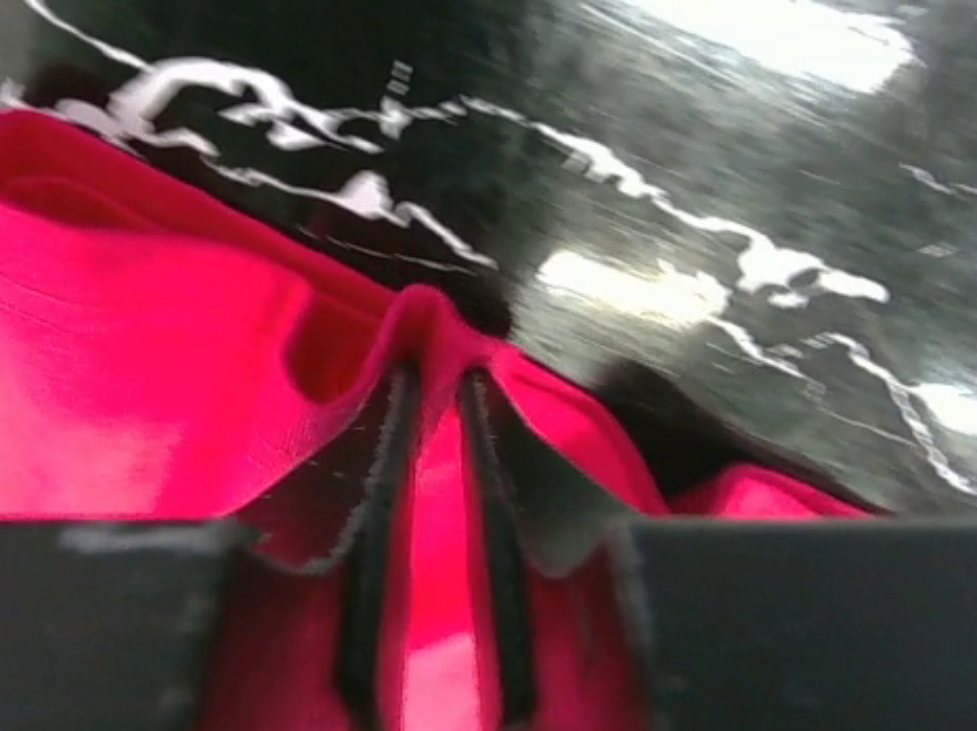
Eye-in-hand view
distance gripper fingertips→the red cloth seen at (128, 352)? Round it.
2 inches
